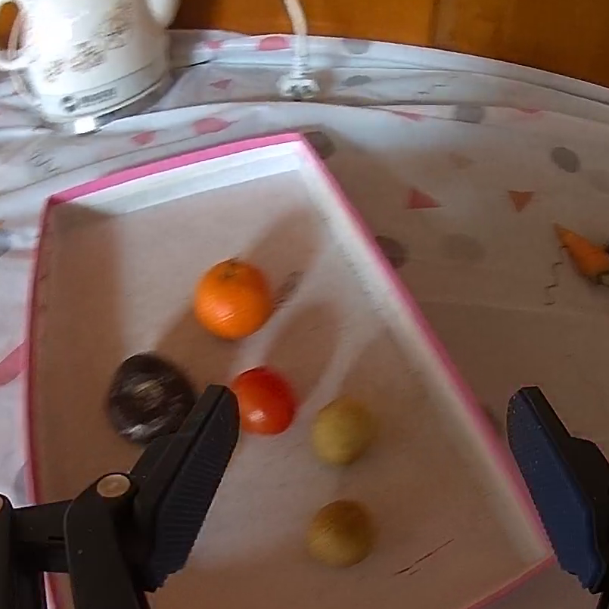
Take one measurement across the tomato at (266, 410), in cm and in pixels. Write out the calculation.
Actual size ≈ 3.0 cm
Edges: (255, 367), (273, 434)
Size in pixels = √((273 - 255)² + (434 - 367)²) = 69 px
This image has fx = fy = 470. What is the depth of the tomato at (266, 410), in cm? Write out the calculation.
Depth = focal length · actual size / size in pixels = 470 · 3.0 / 69 = 20.4 cm
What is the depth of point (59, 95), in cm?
34.1
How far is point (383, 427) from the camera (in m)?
0.205
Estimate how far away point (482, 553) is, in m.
0.166
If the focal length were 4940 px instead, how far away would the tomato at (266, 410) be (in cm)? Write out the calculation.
Depth = focal length · actual size / size in pixels = 4940 · 3.0 / 69 = 214.8 cm
